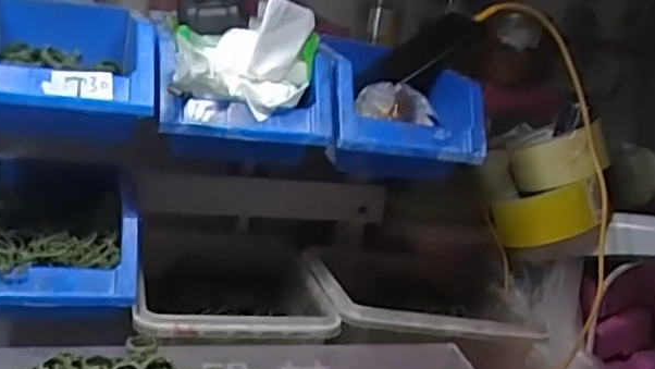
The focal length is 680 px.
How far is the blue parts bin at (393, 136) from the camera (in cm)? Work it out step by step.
Edge pixels: (323, 36), (483, 160)
Actual size ≈ 15.9 cm
Size in the image = sqrt((483 - 323)^2 + (160 - 36)^2) = 202 px
Depth = focal length * actual size / size in the image = 680 * 15.9 / 202 = 53.5 cm
